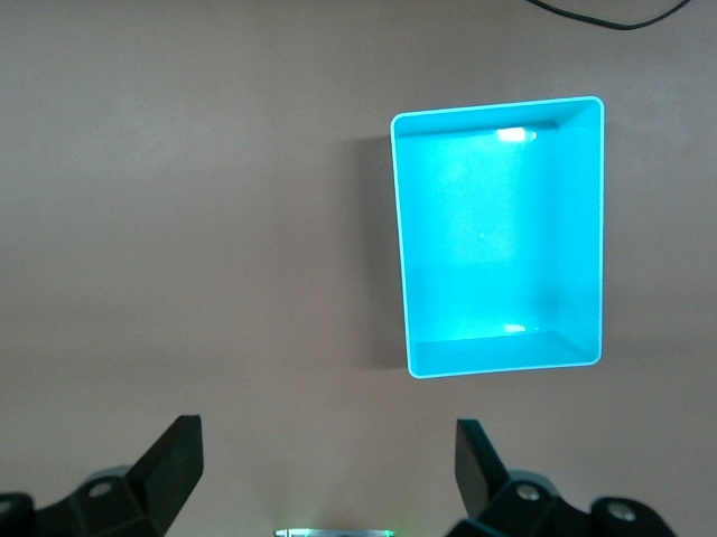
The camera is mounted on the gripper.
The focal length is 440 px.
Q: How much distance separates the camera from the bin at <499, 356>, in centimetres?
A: 55.7 centimetres
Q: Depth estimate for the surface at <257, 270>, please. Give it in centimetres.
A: 62.2 centimetres
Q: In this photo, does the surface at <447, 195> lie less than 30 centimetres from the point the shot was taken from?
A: nope
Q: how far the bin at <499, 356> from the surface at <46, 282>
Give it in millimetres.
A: 653 millimetres
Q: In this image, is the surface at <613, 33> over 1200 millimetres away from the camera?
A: nope
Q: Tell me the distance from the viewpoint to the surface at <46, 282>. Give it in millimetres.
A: 633 millimetres
